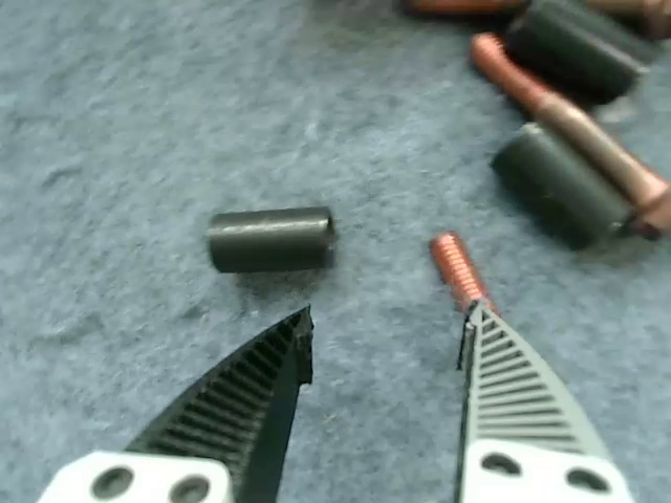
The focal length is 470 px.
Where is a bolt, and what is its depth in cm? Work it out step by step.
Pixel: (458, 272)
Edges: (439, 234), (472, 301)
Span in pixels = √((472 - 439)² + (301 - 234)²) = 75 px
Actual span ≈ 2.1 cm
Distance from the camera = focal length · actual span / span in pixels = 470 · 2.1 / 75 = 13.2 cm
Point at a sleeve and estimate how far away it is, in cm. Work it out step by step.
Pixel: (271, 239)
Edges: (269, 209), (273, 270)
Span in pixels = √((273 - 269)² + (270 - 209)²) = 61 px
Actual span ≈ 1.7 cm
Distance from the camera = focal length · actual span / span in pixels = 470 · 1.7 / 61 = 13.1 cm
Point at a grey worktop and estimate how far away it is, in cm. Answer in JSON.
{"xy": [127, 126], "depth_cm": 16.1}
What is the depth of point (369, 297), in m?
0.140
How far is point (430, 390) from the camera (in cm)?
13.4
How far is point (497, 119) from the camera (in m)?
0.139
